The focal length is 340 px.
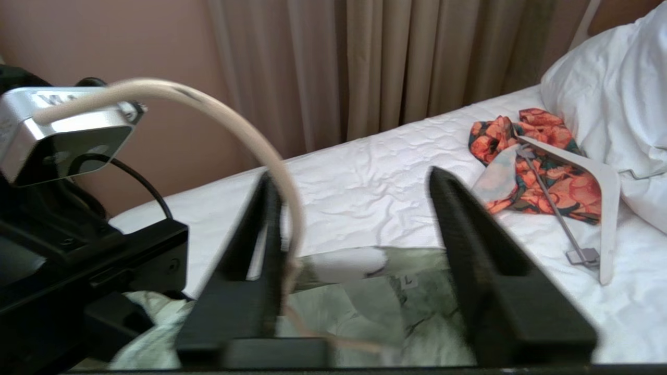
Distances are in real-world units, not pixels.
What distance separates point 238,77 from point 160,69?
0.31m

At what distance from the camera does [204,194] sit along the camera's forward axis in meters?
0.85

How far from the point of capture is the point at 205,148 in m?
1.60

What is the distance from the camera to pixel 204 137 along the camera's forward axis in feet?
5.15

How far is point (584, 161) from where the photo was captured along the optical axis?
0.74 m

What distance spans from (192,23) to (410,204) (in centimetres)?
116.3

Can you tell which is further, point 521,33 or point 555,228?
point 521,33

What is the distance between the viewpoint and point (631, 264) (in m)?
0.58

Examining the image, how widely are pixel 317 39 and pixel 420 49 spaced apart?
465 millimetres

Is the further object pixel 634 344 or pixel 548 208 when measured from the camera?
pixel 548 208

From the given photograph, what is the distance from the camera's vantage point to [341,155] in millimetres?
948

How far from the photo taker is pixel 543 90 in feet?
3.60

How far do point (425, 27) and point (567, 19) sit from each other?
588mm

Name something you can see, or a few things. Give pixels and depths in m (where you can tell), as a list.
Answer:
- pillows [620,83]: 0.783 m
- broad white hanger [608,187]
- orange-red floral garment [547,177]: 0.772 m

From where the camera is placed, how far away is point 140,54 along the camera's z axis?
1319 millimetres

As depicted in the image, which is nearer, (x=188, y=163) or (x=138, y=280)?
(x=138, y=280)

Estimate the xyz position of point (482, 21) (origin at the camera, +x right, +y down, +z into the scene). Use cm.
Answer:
(71.8, -80.9, 160.4)

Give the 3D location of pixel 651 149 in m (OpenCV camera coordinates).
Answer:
(0.638, -0.079, 0.664)
